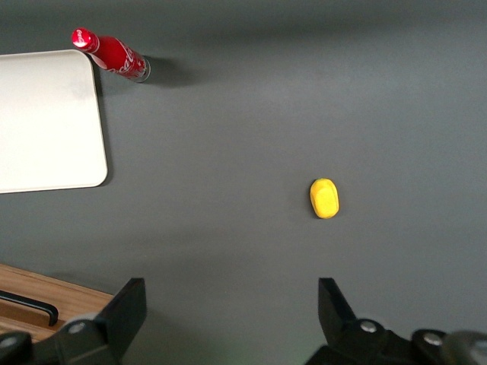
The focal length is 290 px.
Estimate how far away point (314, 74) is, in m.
0.565
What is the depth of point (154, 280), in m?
0.635
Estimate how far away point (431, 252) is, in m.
0.618
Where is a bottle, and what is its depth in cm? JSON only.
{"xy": [110, 53], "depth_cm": 43.5}
